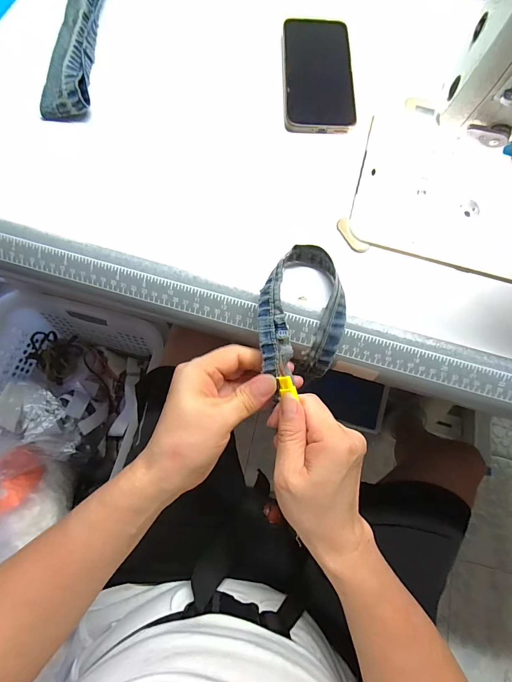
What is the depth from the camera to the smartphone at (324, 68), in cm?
37.0
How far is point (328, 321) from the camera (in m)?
0.270
